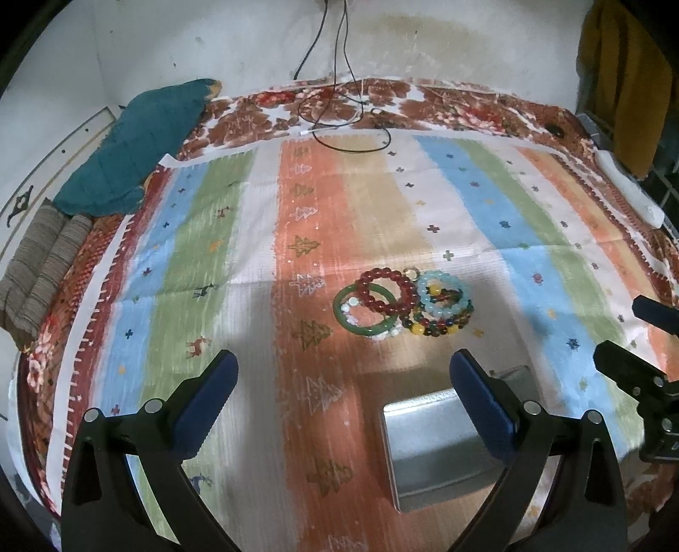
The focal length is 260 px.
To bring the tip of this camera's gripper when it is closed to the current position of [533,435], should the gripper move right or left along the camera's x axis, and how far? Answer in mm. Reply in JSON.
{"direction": "right", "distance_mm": 54}

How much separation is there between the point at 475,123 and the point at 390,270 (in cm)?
69.1

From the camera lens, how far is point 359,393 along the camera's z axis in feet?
0.783

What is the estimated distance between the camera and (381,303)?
0.301 meters

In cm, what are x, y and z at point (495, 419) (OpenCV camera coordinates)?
(4.9, 4.5, 6.6)

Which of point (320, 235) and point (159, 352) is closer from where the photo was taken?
point (159, 352)

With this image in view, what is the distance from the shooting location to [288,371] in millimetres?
250

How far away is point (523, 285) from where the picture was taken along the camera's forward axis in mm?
308

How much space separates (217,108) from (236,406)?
904 millimetres

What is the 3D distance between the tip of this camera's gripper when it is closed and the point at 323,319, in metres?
0.160

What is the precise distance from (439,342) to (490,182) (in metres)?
0.385

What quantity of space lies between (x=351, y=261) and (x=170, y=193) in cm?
45.0

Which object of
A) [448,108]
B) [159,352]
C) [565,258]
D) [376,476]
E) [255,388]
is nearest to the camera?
[376,476]

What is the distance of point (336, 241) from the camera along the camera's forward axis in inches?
14.15

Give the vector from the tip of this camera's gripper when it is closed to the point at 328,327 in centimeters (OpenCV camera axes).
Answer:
(-1.6, 1.7, 15.2)

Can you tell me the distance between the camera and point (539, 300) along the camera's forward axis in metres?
0.293

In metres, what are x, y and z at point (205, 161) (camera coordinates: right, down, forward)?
(-0.342, -0.291, 0.532)

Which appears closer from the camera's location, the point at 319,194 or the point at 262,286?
the point at 262,286

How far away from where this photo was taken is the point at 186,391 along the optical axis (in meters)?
0.073

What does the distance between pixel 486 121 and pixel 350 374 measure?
2.884 ft

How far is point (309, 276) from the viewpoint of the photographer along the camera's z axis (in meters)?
0.325

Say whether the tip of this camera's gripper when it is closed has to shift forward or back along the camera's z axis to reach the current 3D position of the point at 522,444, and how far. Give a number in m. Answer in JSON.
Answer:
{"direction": "back", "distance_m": 0.082}

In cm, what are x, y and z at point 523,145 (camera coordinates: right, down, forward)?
(57.3, -42.8, 60.2)

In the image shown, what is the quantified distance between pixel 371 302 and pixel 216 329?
0.617 ft

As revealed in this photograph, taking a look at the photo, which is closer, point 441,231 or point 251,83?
point 441,231

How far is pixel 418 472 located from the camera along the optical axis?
18.8cm

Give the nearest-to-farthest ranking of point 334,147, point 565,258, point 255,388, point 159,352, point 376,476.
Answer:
point 376,476, point 255,388, point 159,352, point 565,258, point 334,147
